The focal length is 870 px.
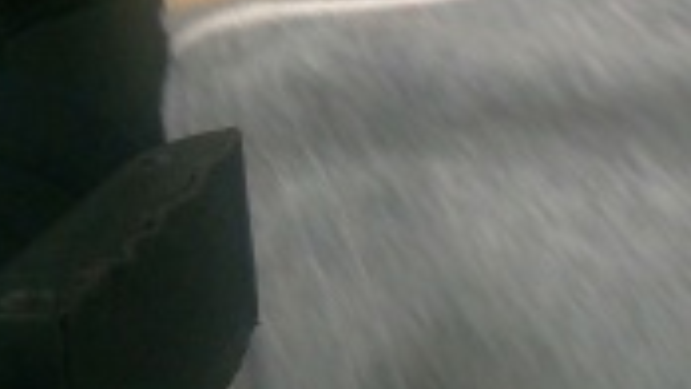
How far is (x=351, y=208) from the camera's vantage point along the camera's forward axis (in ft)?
0.467

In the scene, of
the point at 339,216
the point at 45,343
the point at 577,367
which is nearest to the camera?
the point at 45,343

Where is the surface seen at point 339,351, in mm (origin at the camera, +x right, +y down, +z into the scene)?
(0, 23, 134)

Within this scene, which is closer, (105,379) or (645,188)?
(105,379)

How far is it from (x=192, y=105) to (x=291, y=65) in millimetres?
19

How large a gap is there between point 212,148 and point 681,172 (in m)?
0.073

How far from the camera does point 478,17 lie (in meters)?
0.149

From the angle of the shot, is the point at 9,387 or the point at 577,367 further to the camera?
the point at 577,367

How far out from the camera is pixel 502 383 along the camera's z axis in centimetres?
12.5

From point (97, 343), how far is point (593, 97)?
9.2 cm

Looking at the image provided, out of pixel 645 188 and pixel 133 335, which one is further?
pixel 645 188

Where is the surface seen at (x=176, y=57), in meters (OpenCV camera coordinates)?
(-0.030, -0.025, 0.165)

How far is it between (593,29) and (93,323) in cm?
10.0

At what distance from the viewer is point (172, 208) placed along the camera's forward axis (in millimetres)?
82

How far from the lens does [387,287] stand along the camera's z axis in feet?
0.444

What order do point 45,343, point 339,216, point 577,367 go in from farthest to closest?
point 339,216
point 577,367
point 45,343

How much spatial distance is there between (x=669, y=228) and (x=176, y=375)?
76 mm

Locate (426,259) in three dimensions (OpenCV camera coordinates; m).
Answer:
(0.013, 0.010, 0.135)

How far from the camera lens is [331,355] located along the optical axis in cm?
13.4

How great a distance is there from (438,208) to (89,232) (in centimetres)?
6.9

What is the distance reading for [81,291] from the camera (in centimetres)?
6.9

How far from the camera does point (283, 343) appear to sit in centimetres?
13.7

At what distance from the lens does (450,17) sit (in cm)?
15.0
